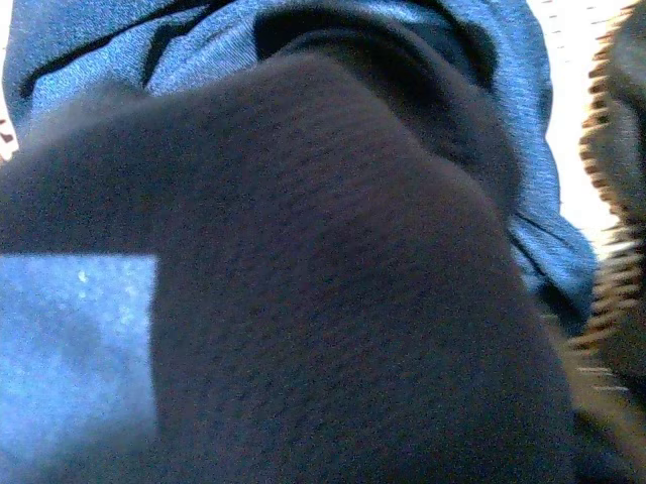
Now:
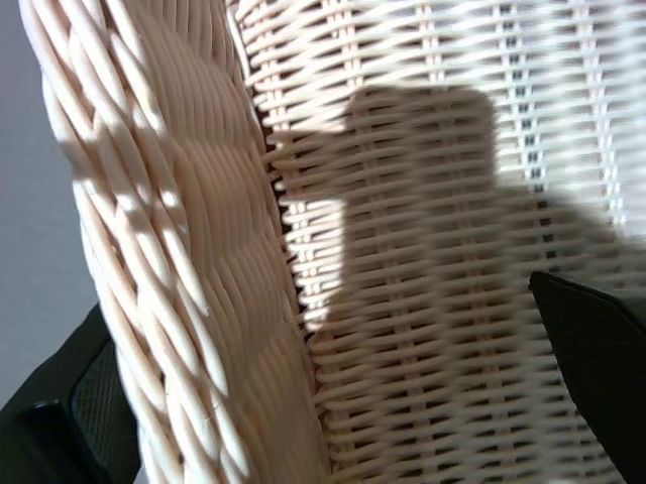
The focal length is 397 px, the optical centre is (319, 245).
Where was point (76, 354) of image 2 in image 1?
on the gripper
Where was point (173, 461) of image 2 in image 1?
out of view
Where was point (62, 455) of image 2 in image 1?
out of view
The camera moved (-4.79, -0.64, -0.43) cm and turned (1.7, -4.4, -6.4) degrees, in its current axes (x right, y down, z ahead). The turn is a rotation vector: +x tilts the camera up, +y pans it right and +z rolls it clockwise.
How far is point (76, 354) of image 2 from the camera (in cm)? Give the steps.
Match in image 1: it moves with the camera, so can't triangulate
Depth by eye ≈ 7.1 cm
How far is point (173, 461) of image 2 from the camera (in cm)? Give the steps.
Match in image 1: out of view, so can't triangulate
Depth by eye ≈ 6.6 cm
